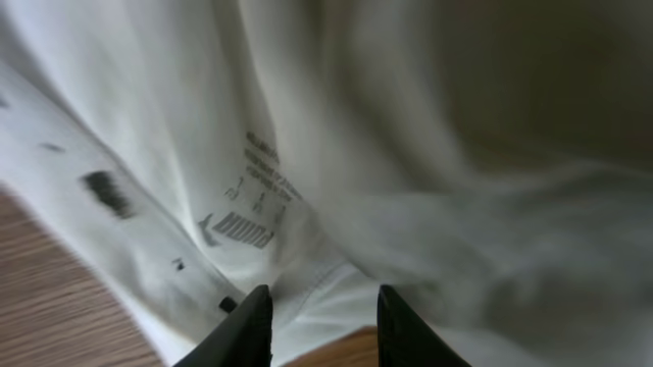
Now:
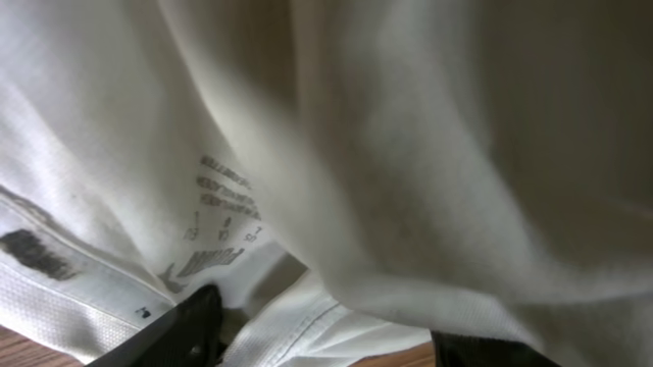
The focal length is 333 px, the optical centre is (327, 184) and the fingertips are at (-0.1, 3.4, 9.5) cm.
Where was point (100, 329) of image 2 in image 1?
[144, 273]
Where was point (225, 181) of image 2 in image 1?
[262, 156]
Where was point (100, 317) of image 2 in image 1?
[145, 260]
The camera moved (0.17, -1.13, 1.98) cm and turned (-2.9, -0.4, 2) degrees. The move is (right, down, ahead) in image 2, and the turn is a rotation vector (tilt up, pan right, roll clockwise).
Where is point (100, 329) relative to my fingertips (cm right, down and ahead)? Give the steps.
In image 1: (144, 273)
Lens distortion: small
Corrected for the turn = (144, 273) rotated by (2.9, 0.4, -2) degrees = (152, 261)
Disparity in y = 261 − 329 = -68 px
Pixels from centre = 261 − 184 = 77 px
Depth = (focal length × move down − pixels from centre × move ahead) / disparity = (333 × (-1.13) − 77 × 1.98) / (-68) = (-376.29 − 152.46) / (-68) = -528.75 / (-68) = 7.8 cm
Right of the camera ≈ -5.4 cm
Down from the camera ≈ 3.5 cm
From the fingertips = (right, down, depth) − fingertips = (-5.4, 3.5, 7.8) − (-0.1, 3.4, 9.5) = (-5.3, 0.1, -1.7) cm
Between the fingers? no
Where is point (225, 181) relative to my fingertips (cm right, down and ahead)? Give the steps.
In image 1: (262, 156)
Lens distortion: small
Corrected for the turn = (262, 156) rotated by (2.9, 0.4, -2) degrees = (263, 141)
Disparity in y = 141 − 181 = -40 px
Pixels from centre = 141 − 184 = -43 px
Depth = (focal length × move down − pixels from centre × move ahead) / disparity = (333 × (-1.13) − (-43) × 1.98) / (-40) = (-376.29 − (-85.14)) / (-40) = -291.15 / (-40) = 7.3 cm
Right of the camera = (x − centre x) × depth / focal length = (225 − 327) × 7.3 / 333 = -2.2 cm
Down from the camera = (y − centre y) × depth / focal length = (181 − 184) × 7.3 / 333 = -0.1 cm
From the fingertips = (right, down, depth) − fingertips = (-2.2, -0.1, 7.3) − (-0.1, 3.4, 9.5) = (-2.1, -3.5, -2.2) cm
Between the fingers? no
